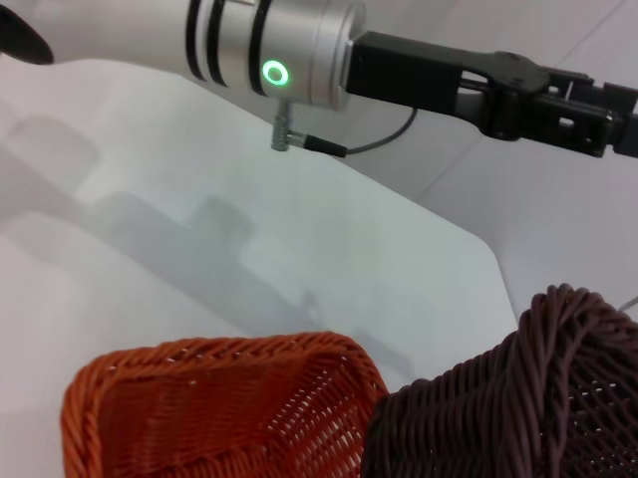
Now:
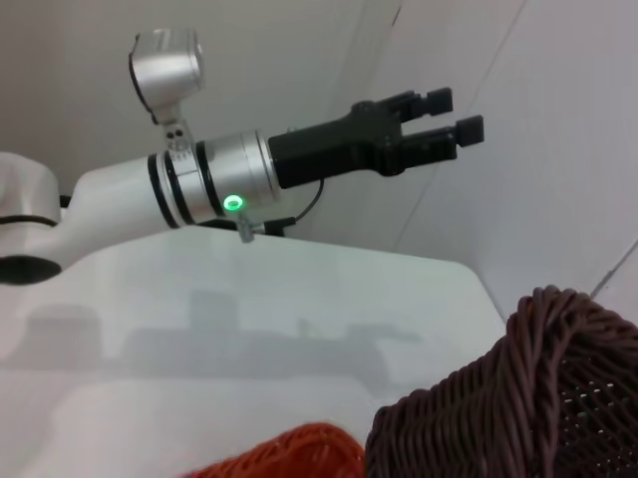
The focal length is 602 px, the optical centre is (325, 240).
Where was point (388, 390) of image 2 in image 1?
[389, 336]
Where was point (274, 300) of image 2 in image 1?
[293, 205]
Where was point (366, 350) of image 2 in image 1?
[375, 288]
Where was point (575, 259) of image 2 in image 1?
[617, 263]
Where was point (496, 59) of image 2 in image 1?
[586, 39]
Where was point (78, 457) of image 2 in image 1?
[47, 291]
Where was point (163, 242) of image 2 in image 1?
[190, 104]
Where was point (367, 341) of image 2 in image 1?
[378, 280]
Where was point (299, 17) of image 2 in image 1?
out of view
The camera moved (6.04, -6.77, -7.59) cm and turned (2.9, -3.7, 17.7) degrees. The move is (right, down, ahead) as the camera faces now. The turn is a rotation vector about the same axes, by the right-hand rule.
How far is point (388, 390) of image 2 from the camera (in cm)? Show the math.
In image 1: (389, 336)
Lens distortion: small
With the camera's turn undone = (389, 336) rotated by (-2.9, 3.7, -17.7) degrees = (460, 338)
Disparity in x = 460 − 388 = 72 px
Pixels from centre = 460 − 325 = 135 px
Depth = (focal length × move right − pixels from centre × move ahead) ÷ disparity = (602 × 6.04 − 135 × (-7.59)) ÷ 72 = (3636.08 − (-1024.65)) ÷ 72 = 4660.73 ÷ 72 = 64.7 cm
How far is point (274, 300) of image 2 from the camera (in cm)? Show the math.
In image 1: (293, 205)
Lens distortion: small
With the camera's turn undone = (293, 205) rotated by (-2.9, 3.7, -17.7) degrees = (327, 240)
Disparity in y = 240 − 300 = -60 px
Pixels from centre = 240 − 240 = 0 px
Depth = (focal length × move down − pixels from centre × move ahead) ÷ disparity = (602 × (-6.77) − 0 × (-7.59)) ÷ (-60) = (-4075.54 − 0) ÷ (-60) = -4075.54 ÷ (-60) = 67.9 cm
